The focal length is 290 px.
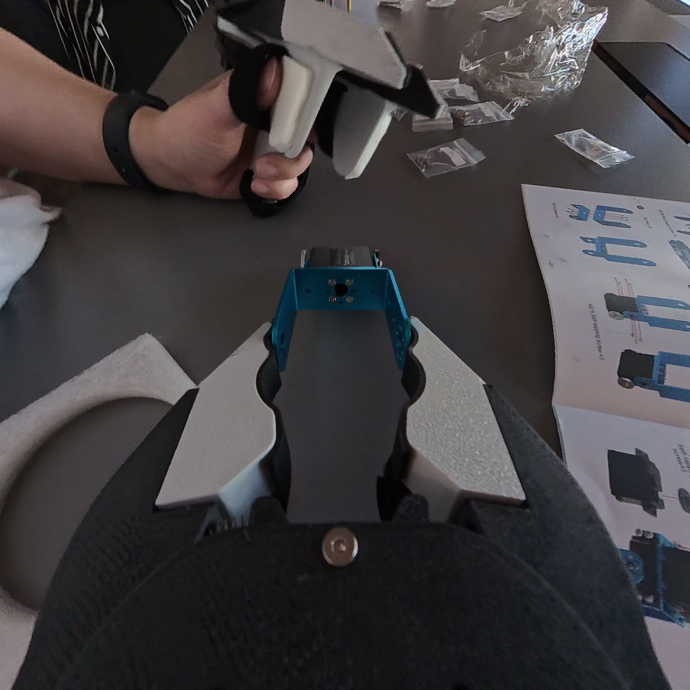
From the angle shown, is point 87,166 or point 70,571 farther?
point 87,166

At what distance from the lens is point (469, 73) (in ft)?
1.172

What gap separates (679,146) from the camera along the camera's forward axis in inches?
11.29

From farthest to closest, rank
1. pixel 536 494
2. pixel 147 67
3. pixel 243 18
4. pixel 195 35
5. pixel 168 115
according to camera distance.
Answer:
pixel 147 67 > pixel 195 35 > pixel 168 115 > pixel 243 18 > pixel 536 494

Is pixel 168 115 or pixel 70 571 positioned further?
pixel 168 115

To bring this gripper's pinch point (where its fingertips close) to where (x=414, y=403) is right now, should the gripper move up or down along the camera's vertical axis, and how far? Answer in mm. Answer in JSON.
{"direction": "down", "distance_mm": 30}

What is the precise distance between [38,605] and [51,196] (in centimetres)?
30.4

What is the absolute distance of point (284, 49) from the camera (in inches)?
5.40

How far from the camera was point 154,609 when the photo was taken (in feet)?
0.142

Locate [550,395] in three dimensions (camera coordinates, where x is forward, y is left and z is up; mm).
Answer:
(166, -118, -29)

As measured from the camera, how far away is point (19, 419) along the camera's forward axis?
146mm

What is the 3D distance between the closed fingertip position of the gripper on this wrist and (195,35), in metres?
0.578

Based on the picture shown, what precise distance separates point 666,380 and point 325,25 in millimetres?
242

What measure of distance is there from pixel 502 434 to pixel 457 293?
0.144 m

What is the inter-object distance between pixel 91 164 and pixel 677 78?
65.5cm

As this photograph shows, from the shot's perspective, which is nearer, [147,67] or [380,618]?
[380,618]

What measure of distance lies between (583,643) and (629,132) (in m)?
0.451

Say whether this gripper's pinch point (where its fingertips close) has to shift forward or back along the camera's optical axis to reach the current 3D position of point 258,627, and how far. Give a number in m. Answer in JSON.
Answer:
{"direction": "back", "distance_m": 0.112}

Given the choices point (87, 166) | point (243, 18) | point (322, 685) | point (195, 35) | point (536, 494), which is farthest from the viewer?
point (195, 35)

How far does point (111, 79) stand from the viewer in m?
1.035

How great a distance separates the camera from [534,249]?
0.215 meters

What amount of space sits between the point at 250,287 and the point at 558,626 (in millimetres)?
207

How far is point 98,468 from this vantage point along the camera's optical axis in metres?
0.148

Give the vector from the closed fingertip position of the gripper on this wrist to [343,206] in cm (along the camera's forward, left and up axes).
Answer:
(9.3, 0.0, 10.4)

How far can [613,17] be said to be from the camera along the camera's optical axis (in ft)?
1.528

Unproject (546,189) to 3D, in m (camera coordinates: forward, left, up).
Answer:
(0.256, -0.178, 0.138)

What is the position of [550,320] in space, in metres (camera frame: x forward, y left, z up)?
(0.190, -0.135, 0.016)
